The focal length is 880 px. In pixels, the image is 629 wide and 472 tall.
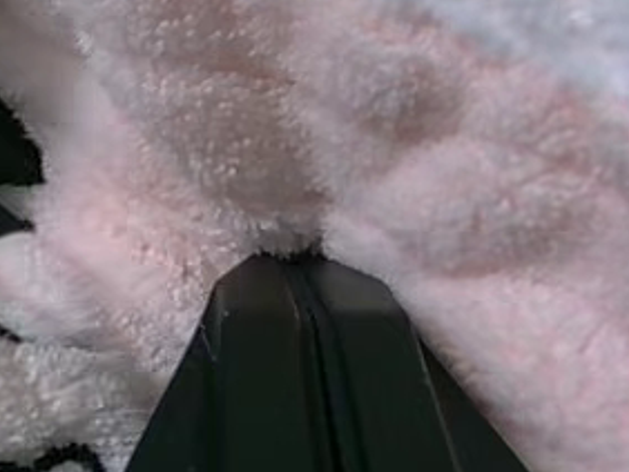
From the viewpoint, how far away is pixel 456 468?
6.6cm

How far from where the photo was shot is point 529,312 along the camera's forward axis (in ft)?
0.264

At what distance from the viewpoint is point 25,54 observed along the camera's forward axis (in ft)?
0.350

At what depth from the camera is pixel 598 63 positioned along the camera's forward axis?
0.074m

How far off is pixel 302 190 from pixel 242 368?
23 millimetres

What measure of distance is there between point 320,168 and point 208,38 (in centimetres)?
1.7

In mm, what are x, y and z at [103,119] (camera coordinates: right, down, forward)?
(-24, -14, 99)

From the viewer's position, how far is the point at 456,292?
8.3 cm

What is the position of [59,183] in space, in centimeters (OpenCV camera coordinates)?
(-3.1, -0.6, 10.3)

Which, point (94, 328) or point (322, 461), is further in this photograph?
point (94, 328)

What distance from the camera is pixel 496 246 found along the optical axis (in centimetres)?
7.9

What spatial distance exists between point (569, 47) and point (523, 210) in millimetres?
14

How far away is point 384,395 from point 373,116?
0.025 m

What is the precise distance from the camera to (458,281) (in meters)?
0.083

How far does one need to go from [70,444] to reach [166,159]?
1.25 inches

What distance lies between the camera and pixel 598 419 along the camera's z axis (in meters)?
0.076

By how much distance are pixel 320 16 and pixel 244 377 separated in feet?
0.112

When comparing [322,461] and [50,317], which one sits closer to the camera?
[322,461]

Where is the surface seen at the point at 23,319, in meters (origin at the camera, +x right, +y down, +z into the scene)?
(-0.031, 0.009, 0.091)

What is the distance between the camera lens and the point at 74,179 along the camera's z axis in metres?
0.102
